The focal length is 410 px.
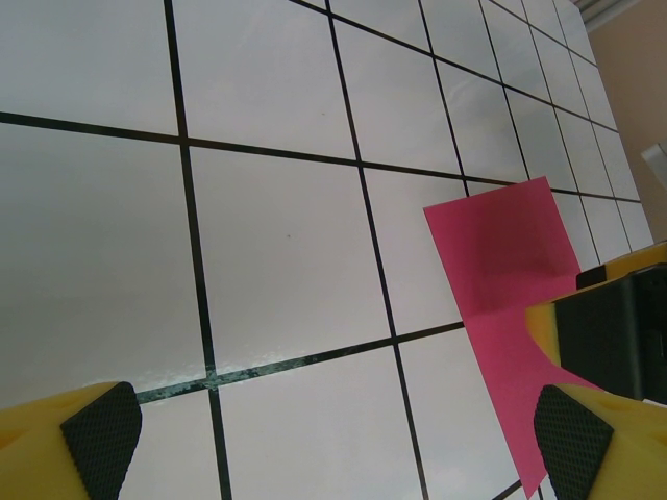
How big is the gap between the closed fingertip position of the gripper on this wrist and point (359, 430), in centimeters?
10.9

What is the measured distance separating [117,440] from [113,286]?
0.236 feet

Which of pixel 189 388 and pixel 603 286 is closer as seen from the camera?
pixel 189 388

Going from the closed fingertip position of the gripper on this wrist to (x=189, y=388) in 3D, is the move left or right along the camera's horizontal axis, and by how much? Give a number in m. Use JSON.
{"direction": "left", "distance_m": 0.054}

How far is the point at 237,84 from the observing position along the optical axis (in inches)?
7.81

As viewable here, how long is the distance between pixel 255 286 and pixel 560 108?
42.5 cm

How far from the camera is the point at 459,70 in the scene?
1.092 feet

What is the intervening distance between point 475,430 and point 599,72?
63.8cm

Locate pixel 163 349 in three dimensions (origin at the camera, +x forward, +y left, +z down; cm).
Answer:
(15.0, 6.1, 3.5)

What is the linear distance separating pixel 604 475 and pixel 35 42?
21.0cm

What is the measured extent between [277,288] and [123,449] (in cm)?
10.1

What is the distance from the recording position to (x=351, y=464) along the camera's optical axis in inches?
7.23

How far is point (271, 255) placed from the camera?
7.33 inches

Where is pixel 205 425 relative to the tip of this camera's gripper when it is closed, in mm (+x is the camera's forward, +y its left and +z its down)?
(58, 48, 30)

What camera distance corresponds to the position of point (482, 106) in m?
0.341

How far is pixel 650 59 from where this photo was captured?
0.582 m

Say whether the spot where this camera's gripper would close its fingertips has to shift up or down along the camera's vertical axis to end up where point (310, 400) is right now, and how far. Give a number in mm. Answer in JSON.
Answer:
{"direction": "down", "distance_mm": 30}

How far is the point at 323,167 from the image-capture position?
21.8 centimetres

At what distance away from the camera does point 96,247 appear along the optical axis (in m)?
0.145

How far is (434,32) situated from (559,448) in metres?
0.323

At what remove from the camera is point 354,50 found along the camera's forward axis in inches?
10.18

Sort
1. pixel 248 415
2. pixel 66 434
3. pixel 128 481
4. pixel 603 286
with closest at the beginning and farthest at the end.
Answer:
pixel 66 434 → pixel 128 481 → pixel 248 415 → pixel 603 286

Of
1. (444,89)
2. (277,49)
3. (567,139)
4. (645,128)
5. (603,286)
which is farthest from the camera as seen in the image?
(645,128)

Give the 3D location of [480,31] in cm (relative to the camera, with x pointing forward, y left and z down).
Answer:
(37.5, -13.7, -20.3)

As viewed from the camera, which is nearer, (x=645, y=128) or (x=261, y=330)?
(x=261, y=330)

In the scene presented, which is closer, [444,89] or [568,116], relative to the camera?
[444,89]

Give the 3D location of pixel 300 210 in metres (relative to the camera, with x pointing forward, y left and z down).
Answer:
(0.202, 0.015, -0.020)
